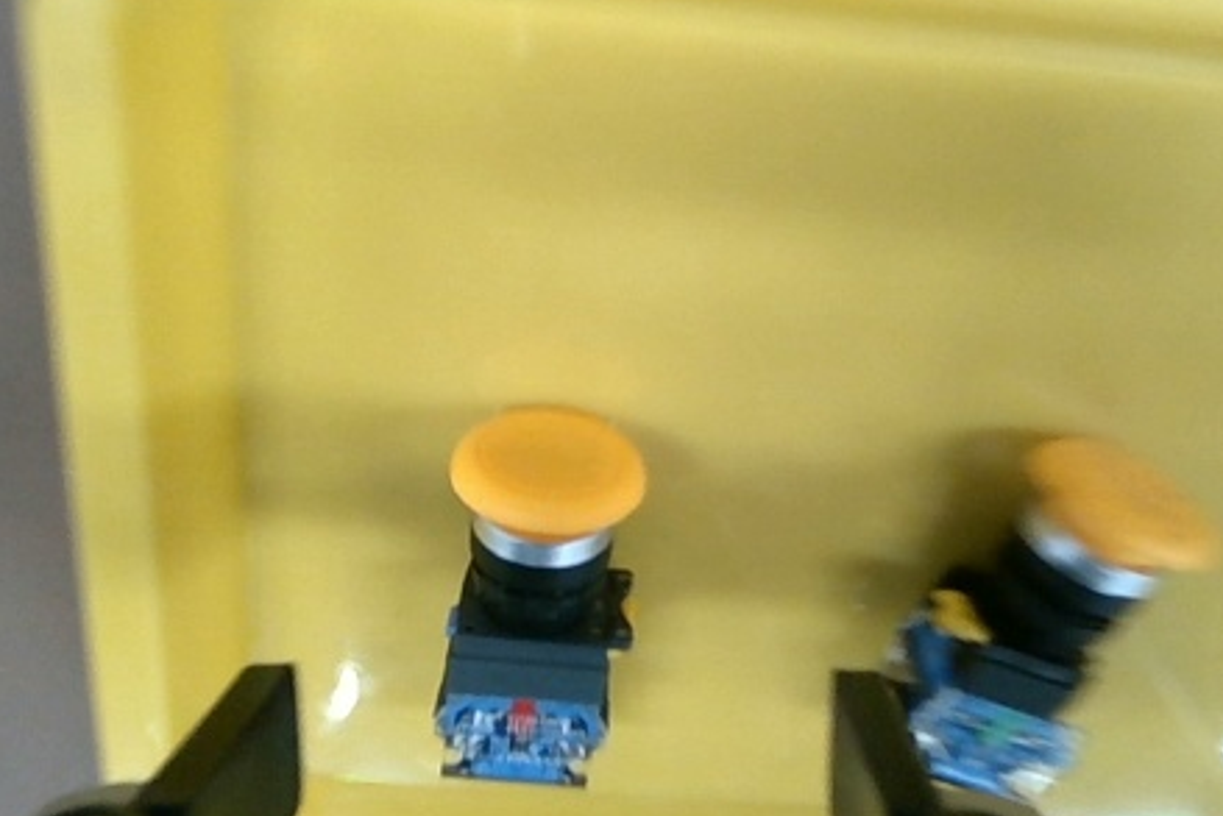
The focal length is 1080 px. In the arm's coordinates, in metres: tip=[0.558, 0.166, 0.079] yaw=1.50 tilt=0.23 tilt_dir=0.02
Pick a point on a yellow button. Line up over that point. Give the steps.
Yellow button: pixel (550, 474)
Where the gripper would land: (584, 538)
Gap right in the picture ≈ -0.007 m
Gap up in the picture ≈ 0.009 m
Picture right, in the arm's axes = (cos(yaw), sin(yaw)) = (cos(1.50), sin(1.50)) = (0.071, 0.997)
Picture up, in the arm's axes = (-sin(yaw), cos(yaw)) = (-0.997, 0.071)
Move = gap right · picture right + gap up · picture up = -0.007 · (0.071, 0.997) + 0.009 · (-0.997, 0.071) = (-0.009, -0.006) m
Goal = tip + move = (0.558, 0.166) + (-0.009, -0.006) = (0.549, 0.160) m
Distance to move = √((-0.009)² + (-0.006)²) = 0.011 m
Lined up before moving (within 0.02 m)? 0.011 < 0.02, so yes
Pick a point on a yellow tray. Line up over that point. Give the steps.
Yellow tray: pixel (837, 182)
Where the gripper would land: (584, 538)
Gap right in the picture ≈ 0.053 m
Gap up in the picture ≈ 0.064 m
Picture right, in the arm's axes = (cos(yaw), sin(yaw)) = (cos(1.50), sin(1.50)) = (0.071, 0.997)
Picture up, in the arm's axes = (-sin(yaw), cos(yaw)) = (-0.997, 0.071)
Move = gap right · picture right + gap up · picture up = 0.053 · (0.071, 0.997) + 0.064 · (-0.997, 0.071) = (-0.060, 0.057) m
Goal = tip + move = (0.558, 0.166) + (-0.060, 0.057) = (0.498, 0.223) m
Distance to move = √((-0.060)² + 0.057²) = 0.083 m
Lined up before moving (within 0.02 m)? 0.083 ≥ 0.02, so no
